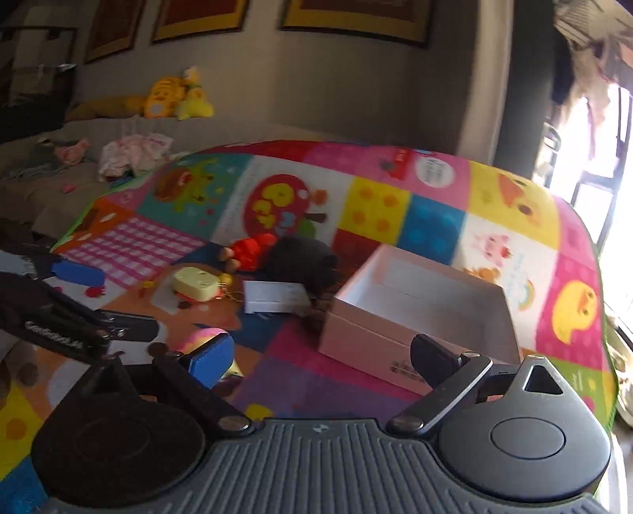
**Where along the depth axis is the spot at pixel 322,57, counting from the camera (inches)?**
43.1

**Find the distance between the spot at pixel 520,112 and the camera. Answer in inches.**
28.7

**Range to the spot at pixel 302,354 (inches)?**
11.3

